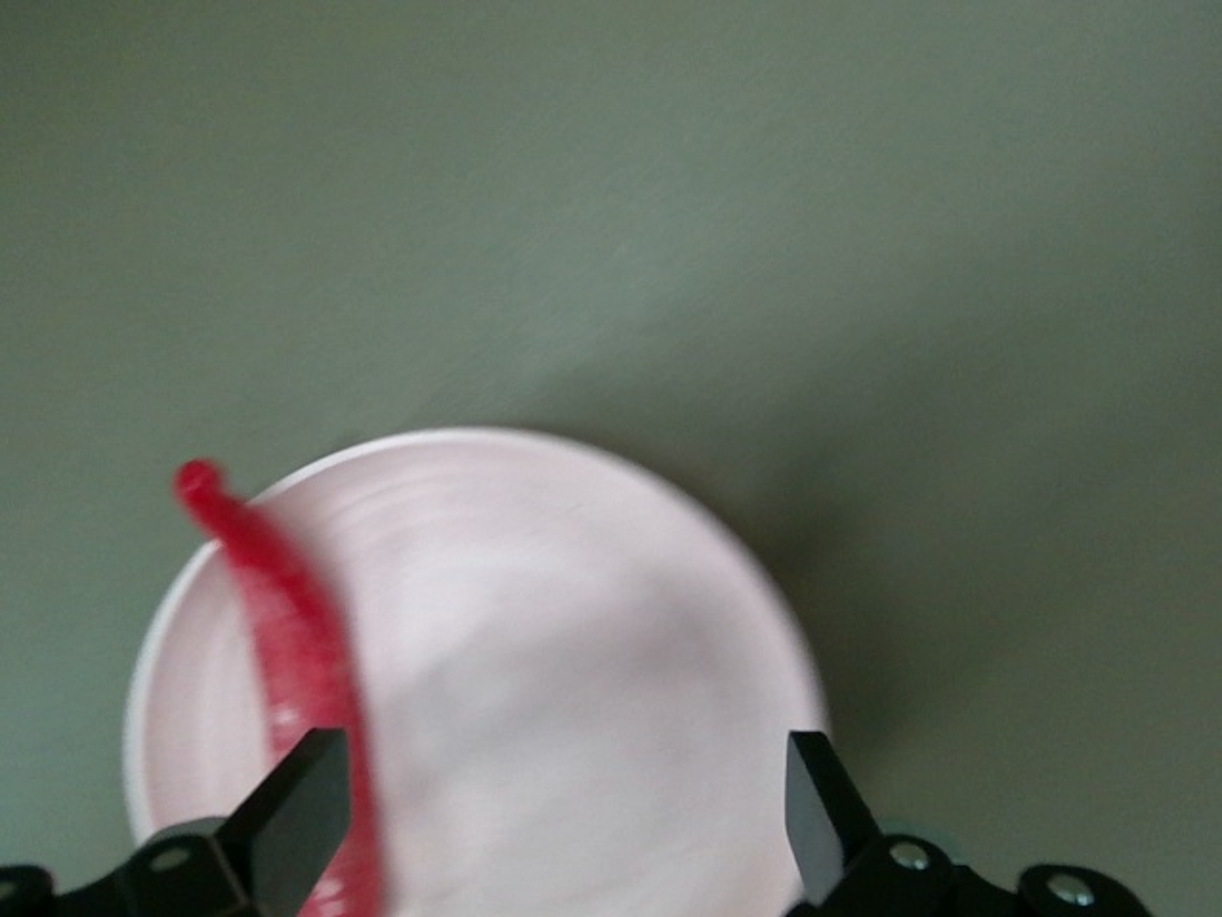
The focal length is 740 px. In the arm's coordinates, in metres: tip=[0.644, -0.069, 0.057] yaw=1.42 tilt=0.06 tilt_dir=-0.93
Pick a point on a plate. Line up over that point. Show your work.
Plate: at (573, 633)
Where the gripper would land: (590, 650)
Offset right in the picture ~ -0.005 m
Offset up in the picture ~ 0.005 m
Picture right, in the arm's axes = (cos(yaw), sin(yaw)) = (cos(1.42), sin(1.42)) = (0.150, 0.989)
Picture up, in the arm's axes = (-sin(yaw), cos(yaw)) = (-0.989, 0.150)
Move = offset right * picture right + offset up * picture up = -0.005 * (0.150, 0.989) + 0.005 * (-0.989, 0.150) = (-0.006, -0.004) m
New position = tip + move = (0.644, -0.069) + (-0.006, -0.004) = (0.638, -0.073) m
Length of the move = sqrt((-0.006)**2 + (-0.004)**2) = 0.007 m
Lined up before moving (within 0.02 m)? 0.007 < 0.02, so yes
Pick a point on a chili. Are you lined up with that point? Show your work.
Chili: at (287, 652)
Where the gripper would land: (590, 650)
Offset right in the picture ~ -0.081 m
Offset up in the picture ~ 0.008 m
Picture right, in the arm's axes = (cos(yaw), sin(yaw)) = (cos(1.42), sin(1.42)) = (0.150, 0.989)
Picture up, in the arm's axes = (-sin(yaw), cos(yaw)) = (-0.989, 0.150)
Move = offset right * picture right + offset up * picture up = -0.081 * (0.150, 0.989) + 0.008 * (-0.989, 0.150) = (-0.020, -0.079) m
New position = tip + move = (0.644, -0.069) + (-0.020, -0.079) = (0.624, -0.148) m
Length of the move = sqrt((-0.020)**2 + (-0.079)**2) = 0.081 m
Lined up (within 0.02 m)? 0.081 >= 0.02, so no
